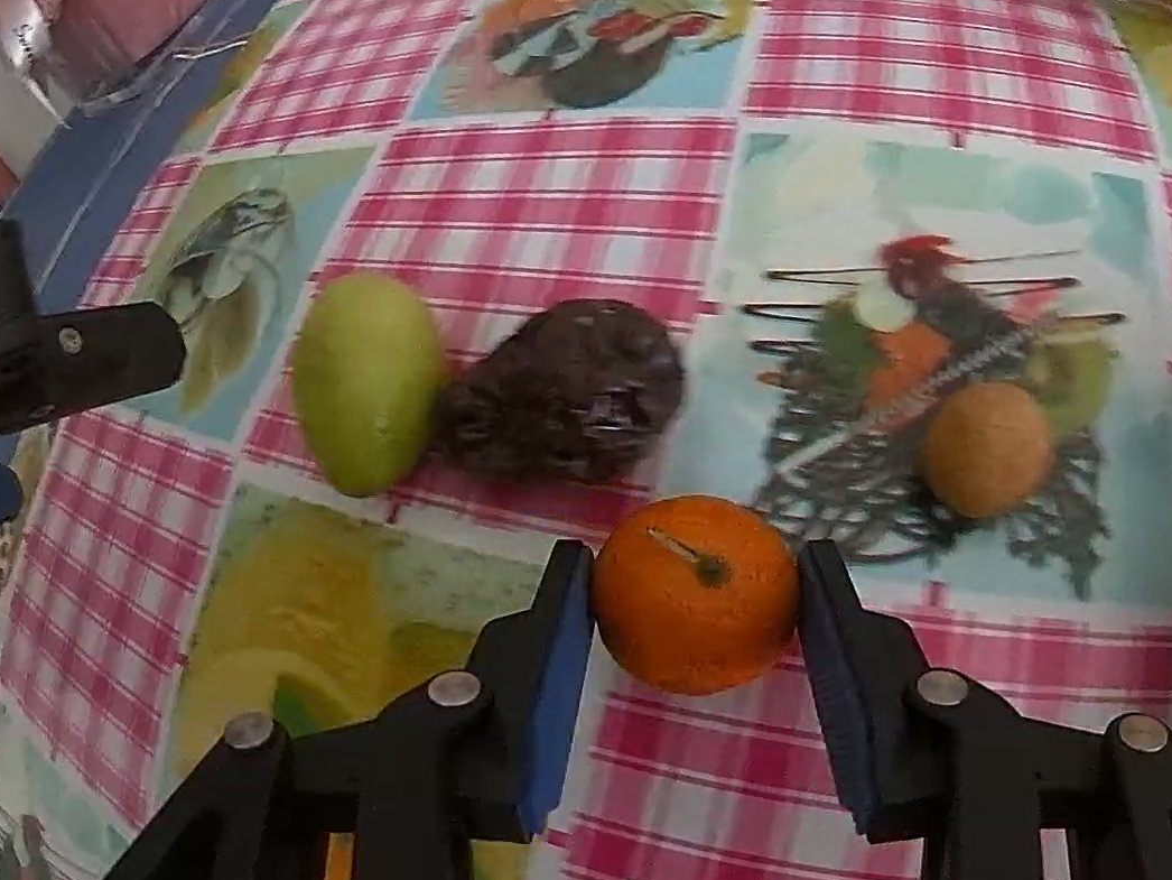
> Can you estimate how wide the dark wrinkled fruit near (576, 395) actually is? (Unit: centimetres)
The dark wrinkled fruit near (576, 395) is roughly 3.5 cm across.
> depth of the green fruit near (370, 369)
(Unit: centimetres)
The z-distance from the camera to the green fruit near (370, 369) is 13.6 cm.
